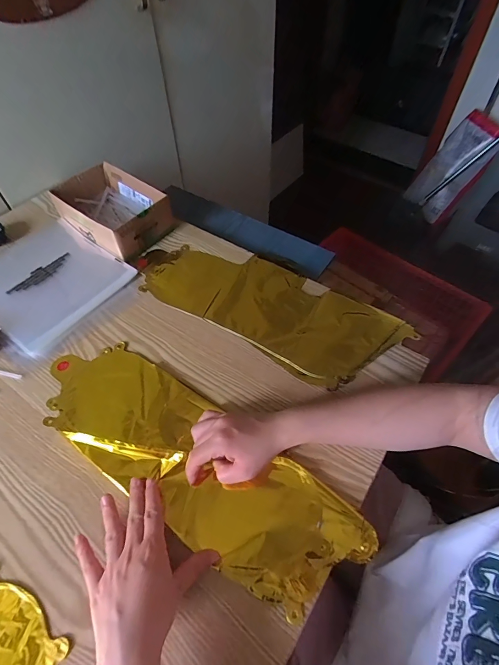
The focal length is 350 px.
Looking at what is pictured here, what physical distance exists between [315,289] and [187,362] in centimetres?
24.3

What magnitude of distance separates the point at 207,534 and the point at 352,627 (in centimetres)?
21.4

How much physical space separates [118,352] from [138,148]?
765mm

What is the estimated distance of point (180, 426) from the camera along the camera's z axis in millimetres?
439

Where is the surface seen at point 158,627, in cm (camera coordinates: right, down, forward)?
(-7.5, 24.3, 28.9)

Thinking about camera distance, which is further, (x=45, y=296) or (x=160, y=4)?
(x=160, y=4)

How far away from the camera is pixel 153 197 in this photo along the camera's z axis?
0.637 metres

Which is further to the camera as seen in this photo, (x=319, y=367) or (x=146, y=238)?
(x=146, y=238)

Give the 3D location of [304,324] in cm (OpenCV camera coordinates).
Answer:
(8.4, -1.1, 53.3)

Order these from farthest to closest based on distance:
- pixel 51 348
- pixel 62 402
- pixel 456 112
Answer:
pixel 456 112 → pixel 51 348 → pixel 62 402

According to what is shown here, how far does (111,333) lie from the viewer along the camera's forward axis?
1.734 feet

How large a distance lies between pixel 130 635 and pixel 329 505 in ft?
0.695

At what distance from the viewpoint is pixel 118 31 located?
2.521 ft

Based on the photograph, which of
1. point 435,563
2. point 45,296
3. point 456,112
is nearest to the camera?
point 435,563

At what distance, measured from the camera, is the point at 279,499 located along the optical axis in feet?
1.266

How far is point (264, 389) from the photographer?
0.473 meters

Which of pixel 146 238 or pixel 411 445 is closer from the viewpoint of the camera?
pixel 411 445

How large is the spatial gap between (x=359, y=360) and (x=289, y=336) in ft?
0.344

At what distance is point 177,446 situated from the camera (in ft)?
1.395

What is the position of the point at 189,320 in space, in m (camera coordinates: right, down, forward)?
(-0.092, -0.019, 0.540)

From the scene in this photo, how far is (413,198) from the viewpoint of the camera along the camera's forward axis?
2.103 meters

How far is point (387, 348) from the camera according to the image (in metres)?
0.514

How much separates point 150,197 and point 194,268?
16.6cm
